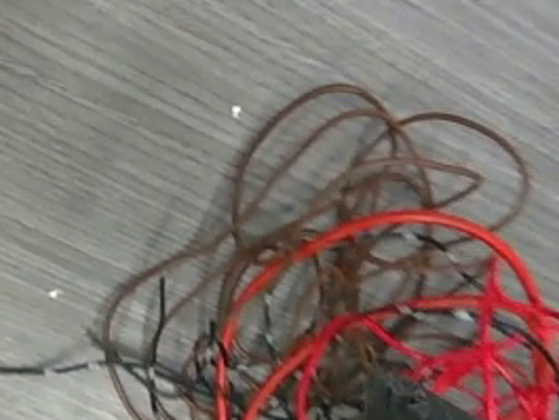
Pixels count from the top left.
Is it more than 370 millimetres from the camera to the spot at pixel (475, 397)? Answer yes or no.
No
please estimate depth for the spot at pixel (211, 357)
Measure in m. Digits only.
0.246
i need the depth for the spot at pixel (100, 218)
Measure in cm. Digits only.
23.1
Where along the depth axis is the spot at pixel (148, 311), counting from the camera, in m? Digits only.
0.239
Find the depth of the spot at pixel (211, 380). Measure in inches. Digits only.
9.7
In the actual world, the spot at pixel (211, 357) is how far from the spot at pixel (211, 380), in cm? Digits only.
0.8
